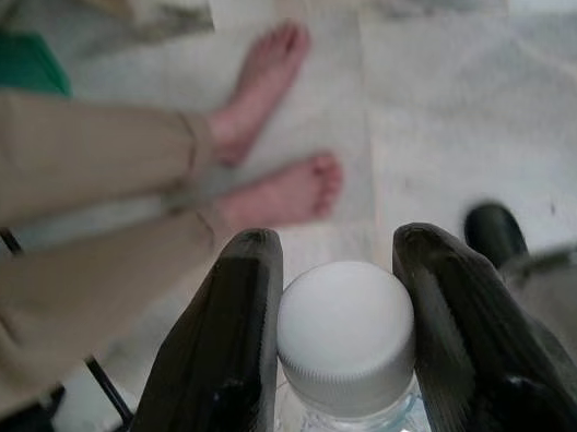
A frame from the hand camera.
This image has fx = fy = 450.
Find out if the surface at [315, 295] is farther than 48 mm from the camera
Yes.
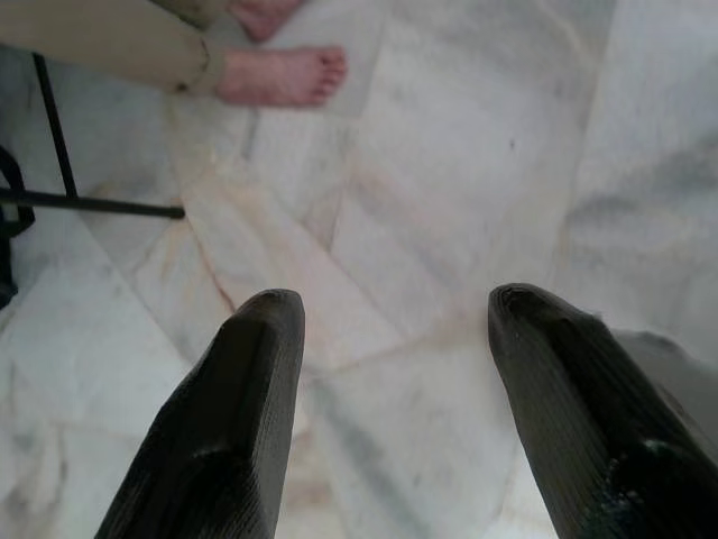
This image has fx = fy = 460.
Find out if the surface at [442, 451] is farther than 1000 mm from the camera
No.
